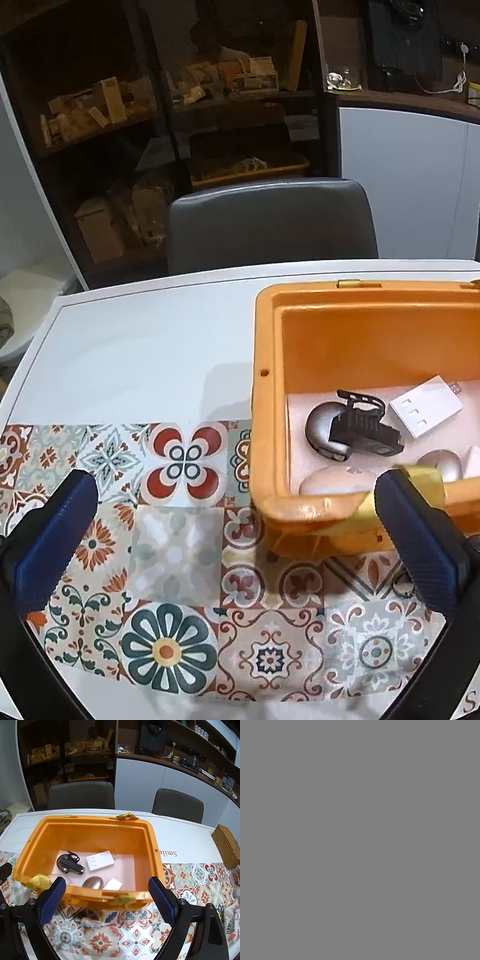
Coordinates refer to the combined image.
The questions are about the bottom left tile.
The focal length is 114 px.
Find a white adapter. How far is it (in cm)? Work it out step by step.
Pixel: (100, 860)
Edges: (87, 864), (112, 856)
Size in pixels = sqrt((112 - 87)^2 + (864 - 856)^2) = 26 px
Actual size: about 7.5 cm
Distance = focal length * actual size / size in pixels = 114 * 7.5 / 26 = 32.9 cm
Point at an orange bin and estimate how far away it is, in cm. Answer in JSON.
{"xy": [153, 853], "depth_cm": 21.4}
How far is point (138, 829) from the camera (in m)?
0.279
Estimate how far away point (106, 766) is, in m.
1.038
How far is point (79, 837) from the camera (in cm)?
31.4
